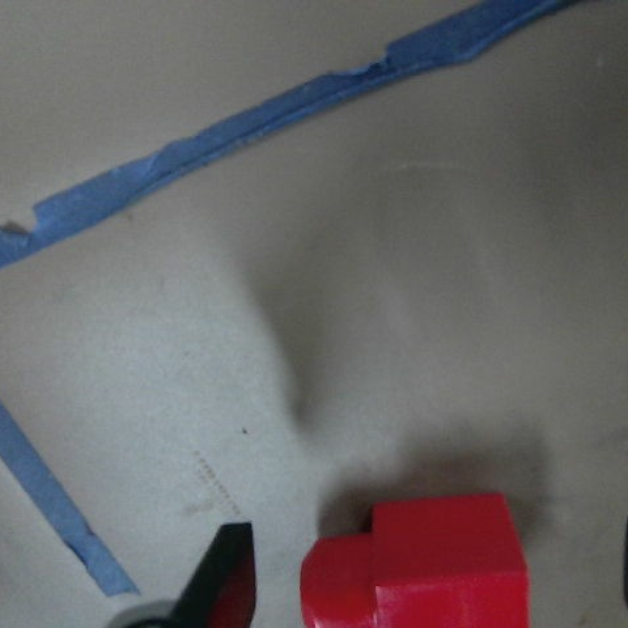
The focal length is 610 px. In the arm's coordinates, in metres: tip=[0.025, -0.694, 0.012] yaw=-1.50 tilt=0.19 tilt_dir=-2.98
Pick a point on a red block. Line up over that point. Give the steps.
Red block: pixel (438, 563)
Spot straight below the gripper: (436, 533)
Error right in the picture: about 0.000 m
Error up in the picture: about 0.000 m
Picture right, in the arm's axes = (cos(yaw), sin(yaw)) = (cos(-1.50), sin(-1.50)) = (0.071, -0.997)
Picture up, in the arm's axes = (-sin(yaw), cos(yaw)) = (0.997, 0.071)
Move = error right * picture right + error up * picture up = 0.000 * (0.071, -0.997) + 0.000 * (0.997, 0.071) = (0.000, 0.000) m
Goal = tip + move = (0.025, -0.694) + (0.000, 0.000) = (0.025, -0.694) m
Distance to move = sqrt(0.000^2 + 0.000^2) = 0.000 m
Lined up before moving (within 0.02 m)? 0.000 < 0.02, so yes
